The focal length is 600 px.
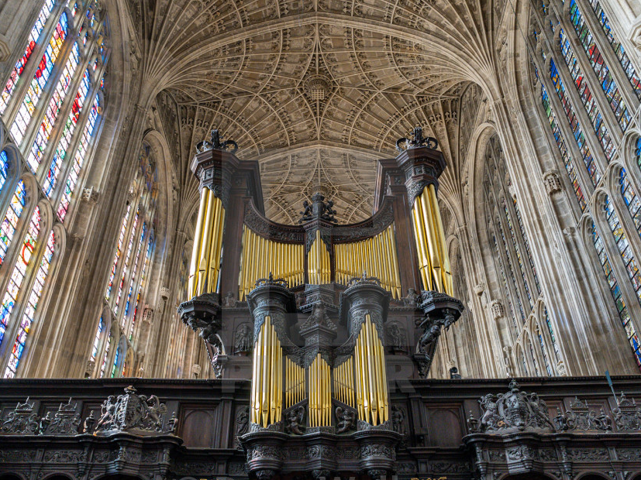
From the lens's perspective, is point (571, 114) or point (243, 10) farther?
point (243, 10)

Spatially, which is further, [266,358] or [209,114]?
[209,114]

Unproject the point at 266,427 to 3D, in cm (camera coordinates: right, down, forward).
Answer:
(-76, 263, 838)

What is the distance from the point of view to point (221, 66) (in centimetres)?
2488

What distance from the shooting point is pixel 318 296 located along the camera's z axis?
417 inches

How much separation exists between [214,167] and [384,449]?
8.10 meters

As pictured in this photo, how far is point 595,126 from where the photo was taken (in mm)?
15798

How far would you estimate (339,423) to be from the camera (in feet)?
28.1

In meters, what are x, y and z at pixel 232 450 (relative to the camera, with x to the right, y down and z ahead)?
(-1.34, 3.20, 9.07)

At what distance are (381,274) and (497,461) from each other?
4550 millimetres

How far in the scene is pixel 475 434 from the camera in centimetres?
872

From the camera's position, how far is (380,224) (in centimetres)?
1339

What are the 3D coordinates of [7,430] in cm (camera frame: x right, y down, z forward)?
(-474, 289, 905)

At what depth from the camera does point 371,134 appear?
95.6 ft

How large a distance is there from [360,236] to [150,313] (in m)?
14.2

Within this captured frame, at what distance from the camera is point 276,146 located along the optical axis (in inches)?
1184

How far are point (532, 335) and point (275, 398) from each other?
14324mm

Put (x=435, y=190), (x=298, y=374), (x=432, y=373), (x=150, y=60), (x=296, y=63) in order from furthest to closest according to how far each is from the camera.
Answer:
(x=432, y=373)
(x=296, y=63)
(x=150, y=60)
(x=435, y=190)
(x=298, y=374)

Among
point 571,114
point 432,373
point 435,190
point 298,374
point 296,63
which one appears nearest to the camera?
point 298,374

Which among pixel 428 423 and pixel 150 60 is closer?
pixel 428 423

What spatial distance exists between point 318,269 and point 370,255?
132 centimetres

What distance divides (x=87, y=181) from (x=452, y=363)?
19.6m

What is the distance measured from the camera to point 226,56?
80.9 ft
